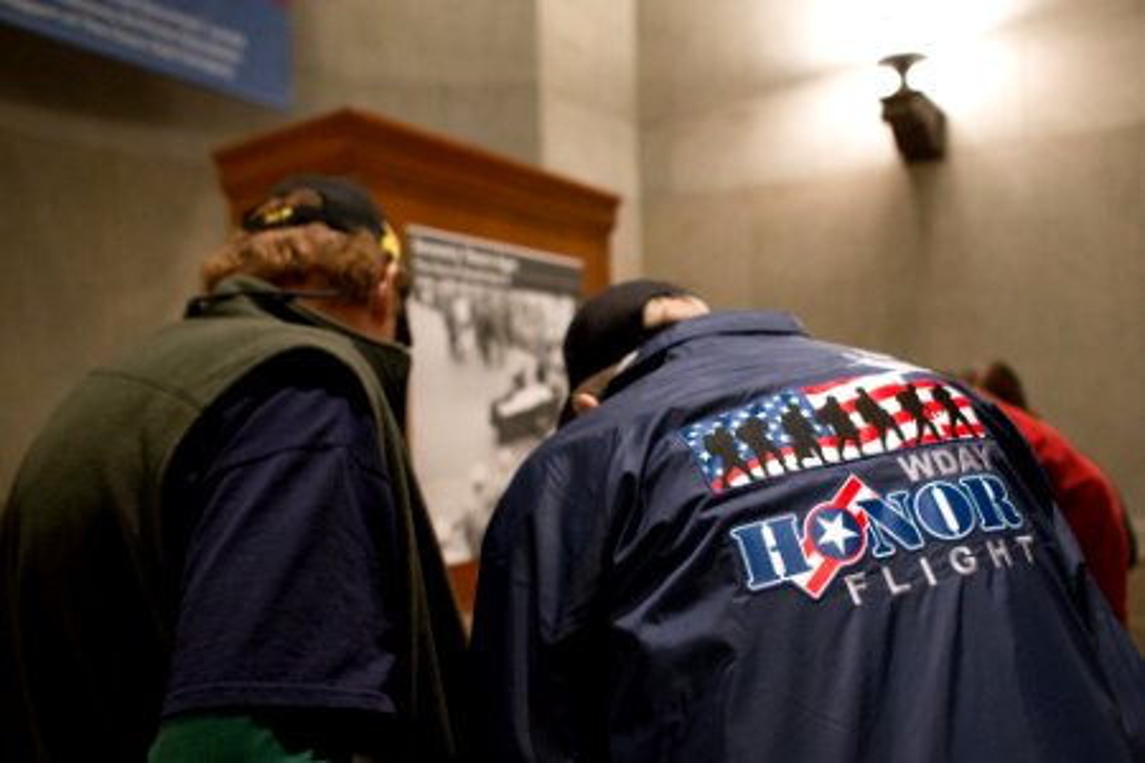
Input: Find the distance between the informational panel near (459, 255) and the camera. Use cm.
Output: 240 cm
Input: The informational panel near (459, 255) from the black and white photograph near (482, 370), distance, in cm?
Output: 19 cm
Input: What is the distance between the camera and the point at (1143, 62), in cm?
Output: 276 cm
